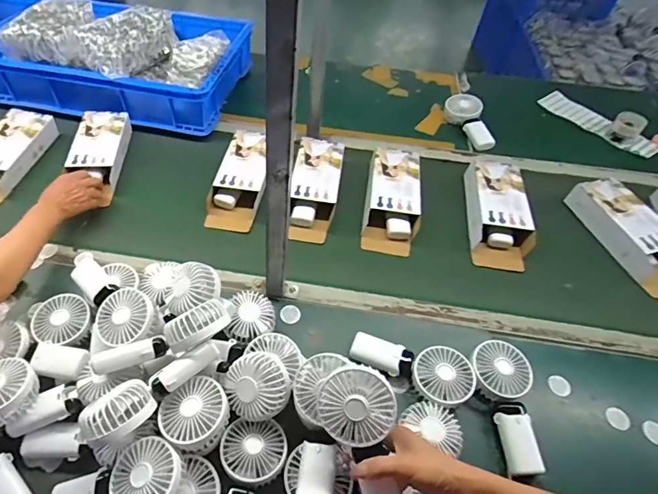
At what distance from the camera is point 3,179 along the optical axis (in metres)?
0.794

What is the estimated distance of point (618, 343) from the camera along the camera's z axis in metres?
0.757

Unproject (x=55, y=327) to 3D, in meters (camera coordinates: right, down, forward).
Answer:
(-0.421, 0.125, 0.623)

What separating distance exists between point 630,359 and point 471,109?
0.640 m

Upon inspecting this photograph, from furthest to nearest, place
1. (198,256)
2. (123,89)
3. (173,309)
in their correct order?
(123,89)
(198,256)
(173,309)

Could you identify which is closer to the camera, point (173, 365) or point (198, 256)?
point (173, 365)

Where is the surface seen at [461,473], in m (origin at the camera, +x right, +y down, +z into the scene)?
(0.138, 0.239, 0.470)

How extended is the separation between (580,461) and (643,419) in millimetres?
143

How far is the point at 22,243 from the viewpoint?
652 mm

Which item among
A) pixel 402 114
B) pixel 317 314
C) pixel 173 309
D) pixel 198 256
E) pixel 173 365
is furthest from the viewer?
pixel 402 114

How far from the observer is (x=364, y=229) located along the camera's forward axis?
34.09 inches

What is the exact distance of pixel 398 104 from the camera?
1.162 meters

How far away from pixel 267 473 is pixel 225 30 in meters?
1.061

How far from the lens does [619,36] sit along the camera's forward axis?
2.232m

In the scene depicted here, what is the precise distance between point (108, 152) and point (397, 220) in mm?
604

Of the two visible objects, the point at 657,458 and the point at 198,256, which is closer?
the point at 657,458

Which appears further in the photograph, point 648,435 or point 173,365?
point 648,435

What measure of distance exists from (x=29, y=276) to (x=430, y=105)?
1.004m

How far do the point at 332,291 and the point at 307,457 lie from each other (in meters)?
0.291

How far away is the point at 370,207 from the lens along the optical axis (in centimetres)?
84.9

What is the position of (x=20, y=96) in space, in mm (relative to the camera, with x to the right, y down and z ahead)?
(-730, -357, 950)

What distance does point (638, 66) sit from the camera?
2187 millimetres

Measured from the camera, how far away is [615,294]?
835mm
